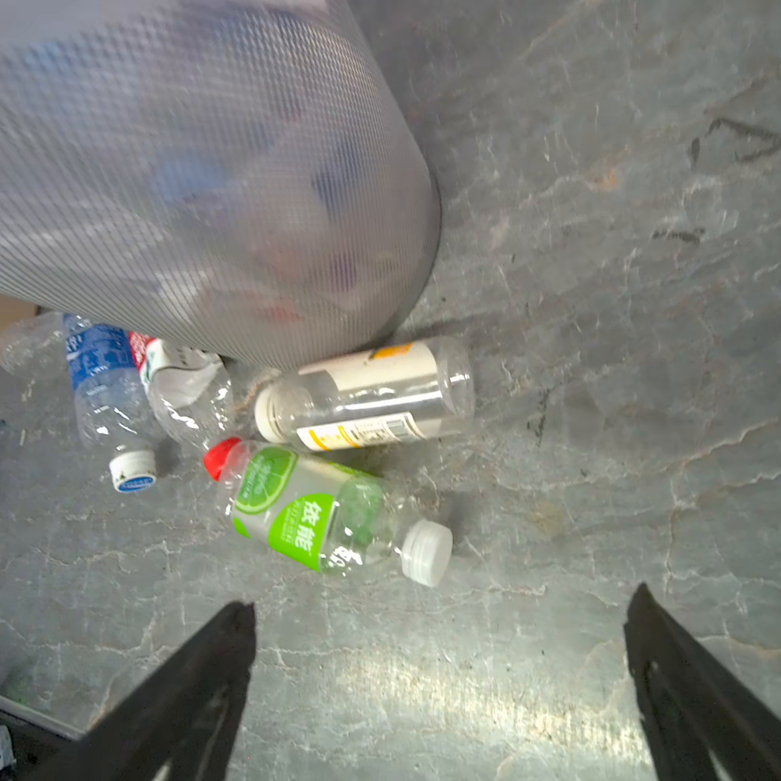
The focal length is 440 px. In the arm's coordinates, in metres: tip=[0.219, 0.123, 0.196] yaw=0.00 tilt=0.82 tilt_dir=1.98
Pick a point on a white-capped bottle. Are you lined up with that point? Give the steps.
White-capped bottle: at (391, 394)
Going straight down, the gripper lands at: (557, 548)
Gap right in the image: about -0.083 m
Gap up in the image: about 0.083 m
Image right, in the arm's axes = (cos(yaw), sin(yaw)) = (cos(0.00), sin(0.00)) = (1.000, 0.000)
Image up, in the arm's axes = (-sin(yaw), cos(yaw)) = (0.000, 1.000)
Move = gap right * image right + gap up * image up = -0.083 * (1.000, 0.000) + 0.083 * (0.000, 1.000) = (-0.083, 0.083) m
Goal = tip + move = (0.219, 0.123) + (-0.083, 0.083) = (0.136, 0.206) m
Length of the move = sqrt((-0.083)^2 + 0.083^2) = 0.117 m
Lined up (within 0.02 m)? 0.117 >= 0.02, so no
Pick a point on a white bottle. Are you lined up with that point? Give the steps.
White bottle: at (330, 516)
Going straight down, the gripper lands at: (557, 548)
Gap right in the image: about -0.121 m
Gap up in the image: about 0.018 m
Image right, in the arm's axes = (cos(yaw), sin(yaw)) = (cos(0.00), sin(0.00)) = (1.000, 0.000)
Image up, in the arm's axes = (-sin(yaw), cos(yaw)) = (0.000, 1.000)
Move = gap right * image right + gap up * image up = -0.121 * (1.000, 0.000) + 0.018 * (0.000, 1.000) = (-0.121, 0.018) m
Goal = tip + move = (0.219, 0.123) + (-0.121, 0.018) = (0.098, 0.141) m
Length of the move = sqrt((-0.121)^2 + 0.018^2) = 0.122 m
Lined up (within 0.02 m)? 0.122 >= 0.02, so no
